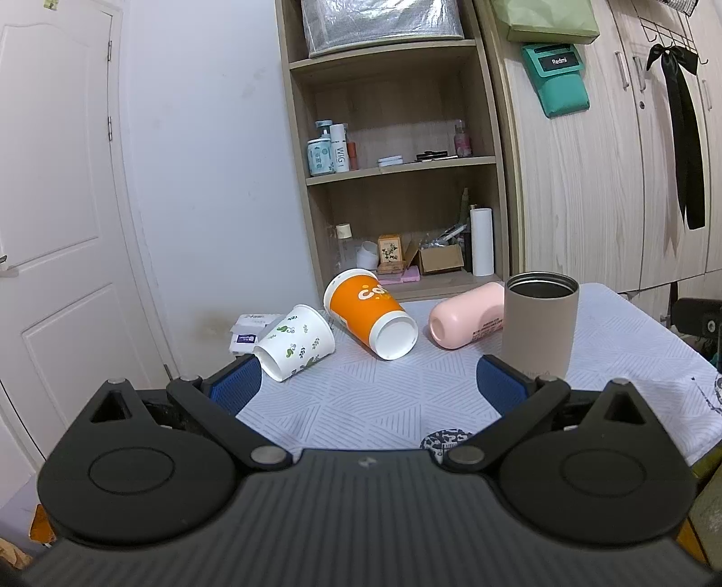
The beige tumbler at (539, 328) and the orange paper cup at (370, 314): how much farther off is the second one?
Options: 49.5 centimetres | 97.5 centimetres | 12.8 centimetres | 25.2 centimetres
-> 12.8 centimetres
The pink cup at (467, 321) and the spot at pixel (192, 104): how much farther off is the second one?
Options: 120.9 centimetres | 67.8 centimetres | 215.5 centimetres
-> 67.8 centimetres
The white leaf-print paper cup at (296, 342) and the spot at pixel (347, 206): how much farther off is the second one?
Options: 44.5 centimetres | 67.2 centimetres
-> 67.2 centimetres
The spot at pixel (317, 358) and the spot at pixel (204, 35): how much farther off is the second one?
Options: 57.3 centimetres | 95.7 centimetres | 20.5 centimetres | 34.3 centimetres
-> 57.3 centimetres
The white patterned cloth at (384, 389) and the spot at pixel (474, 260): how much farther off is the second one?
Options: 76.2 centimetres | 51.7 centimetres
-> 51.7 centimetres
